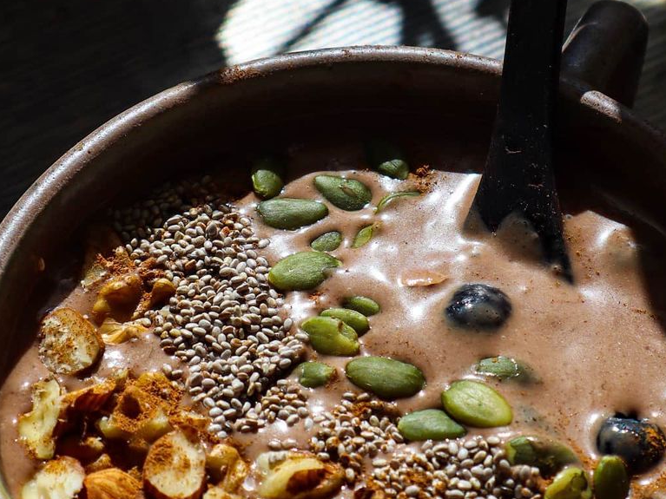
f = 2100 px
> What depth would a depth sensor at the camera report for pixel x=598, y=160? Use a full sentence.
The distance from the camera to pixel x=598, y=160 is 364 mm.
> depth of the green pumpkin seed at x=385, y=377
Use a full sentence.
The camera is separated from the green pumpkin seed at x=385, y=377 by 336 mm.
> How far from the camera would you say the chocolate smoothie is? Use a full sentence.
The estimated depth of the chocolate smoothie from the camera is 332 mm.
> Report the depth value at pixel x=198, y=403. Use a full sentence.
From where the picture was taken, pixel x=198, y=403 is about 336 mm away.
> If I'm looking through this camera, how far away is pixel x=290, y=477? Use a full sentence.
Seen from the camera, pixel x=290, y=477 lies at a depth of 321 mm.
